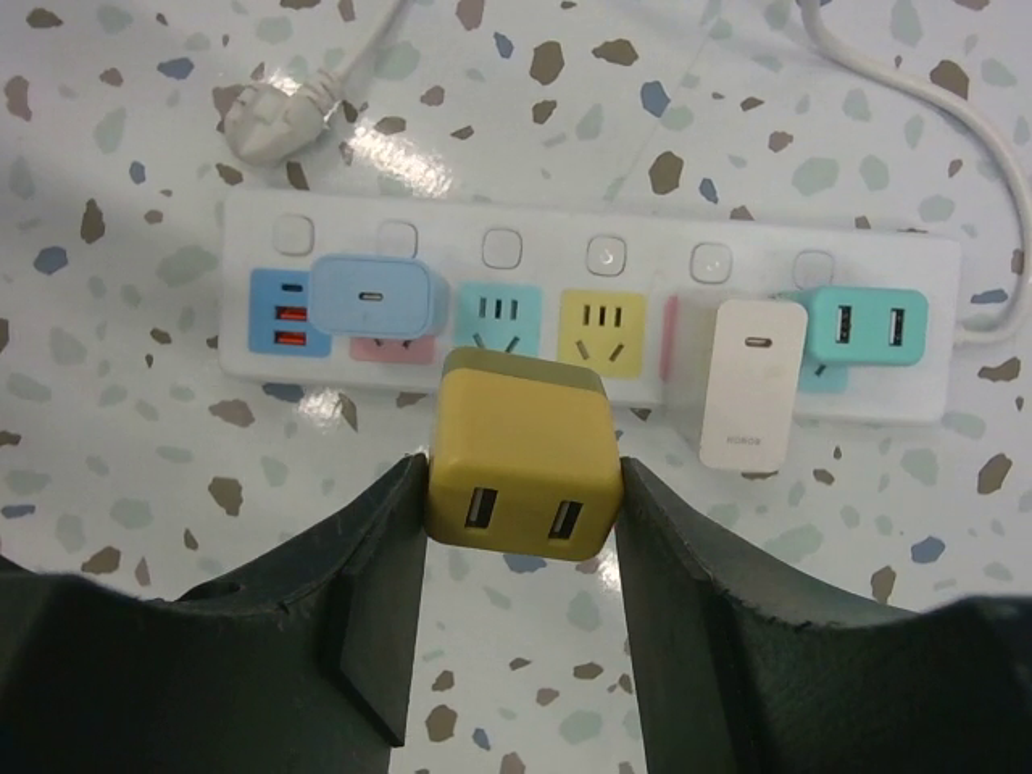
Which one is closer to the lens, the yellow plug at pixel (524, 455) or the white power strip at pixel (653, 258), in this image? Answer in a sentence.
Checking the yellow plug at pixel (524, 455) against the white power strip at pixel (653, 258), the one with less depth is the yellow plug.
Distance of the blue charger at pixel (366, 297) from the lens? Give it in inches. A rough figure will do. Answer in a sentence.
The blue charger at pixel (366, 297) is at a depth of 8 inches.
